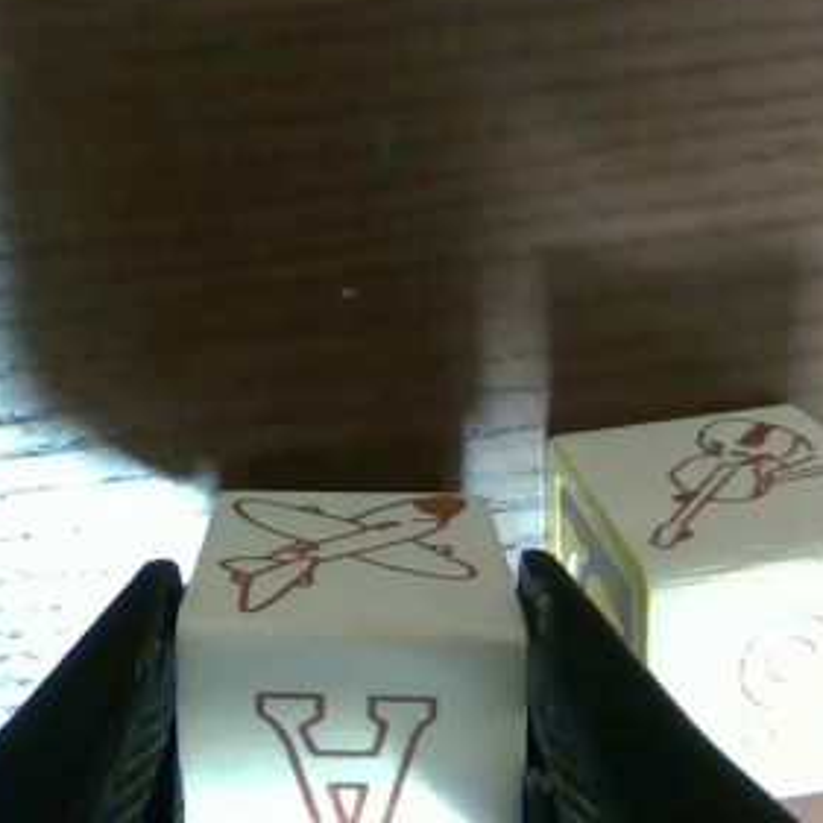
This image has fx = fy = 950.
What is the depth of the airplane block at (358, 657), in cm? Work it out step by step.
Actual span ≈ 2.9 cm
Endpoints: (180, 657), (525, 657)
Apparent span = 525 - 180 = 345 px
Depth = focal length * actual span / apparent span = 950 * 2.9 / 345 = 8.0 cm
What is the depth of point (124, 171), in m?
0.099
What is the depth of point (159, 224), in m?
0.101
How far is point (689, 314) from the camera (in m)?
0.111
